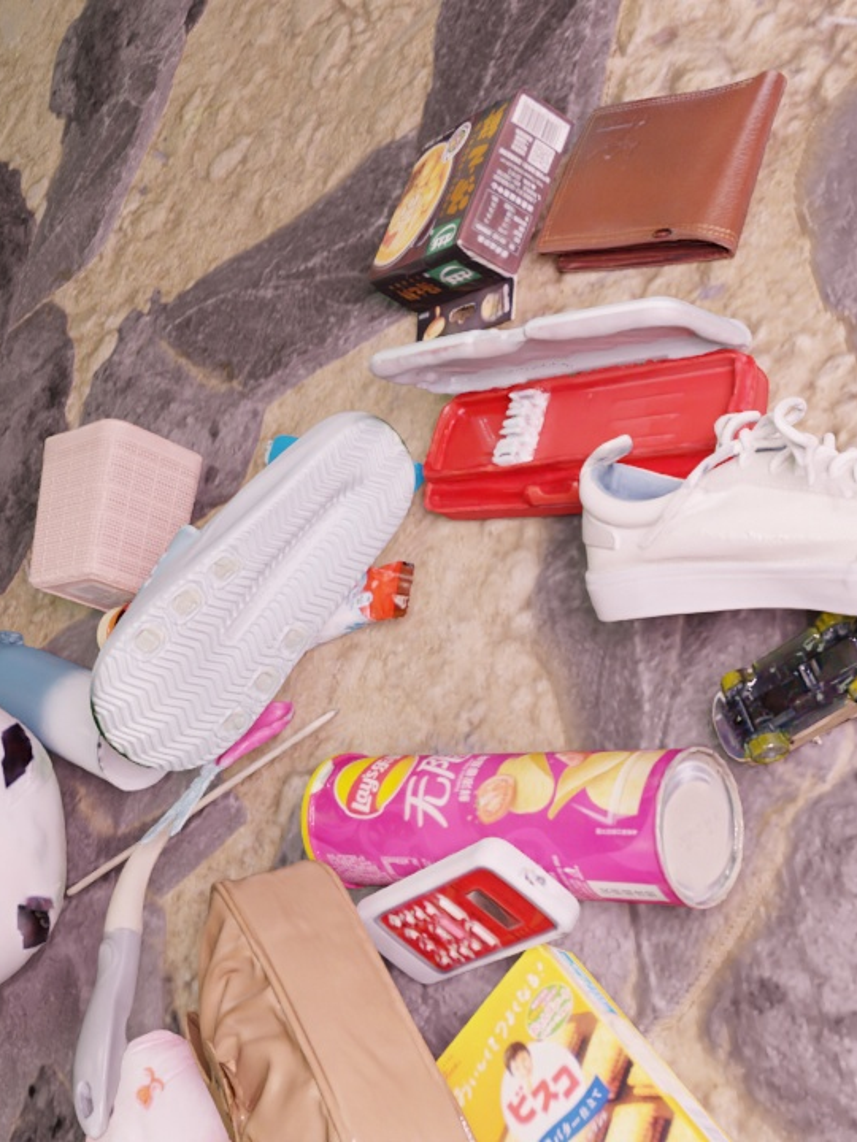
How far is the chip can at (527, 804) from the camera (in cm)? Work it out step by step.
Edge pixels: (299, 826), (742, 826)
True span parallel to the image plane ~ 21.2 cm
Apparent span = 742 - 299 = 443 px
Focal length ~ 1460 px
Depth = focal length * true span / apparent span = 1460 * 21.2 / 443 = 69.9 cm
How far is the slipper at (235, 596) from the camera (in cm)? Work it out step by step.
Edge pixels: (382, 419), (118, 754)
True span parallel to the image plane ~ 24.7 cm
Apparent span = sqrt((382 - 118)**2 + (754 - 419)**2) = 427 px
Depth = focal length * true span / apparent span = 1460 * 24.7 / 427 = 84.5 cm
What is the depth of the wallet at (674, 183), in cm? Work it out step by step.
Edge pixels: (535, 251), (781, 73)
True span parallel to the image plane ~ 16.6 cm
Apparent span = sqrt((781 - 535)**2 + (251 - 73)**2) = 304 px
Depth = focal length * true span / apparent span = 1460 * 16.6 / 304 = 79.7 cm
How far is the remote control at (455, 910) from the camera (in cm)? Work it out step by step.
Edge pixels: (383, 956), (552, 875)
True span parallel to the image plane ~ 8.8 cm
Apparent span = sqrt((552 - 383)**2 + (956 - 875)**2) = 187 px
Depth = focal length * true span / apparent span = 1460 * 8.8 / 187 = 68.7 cm
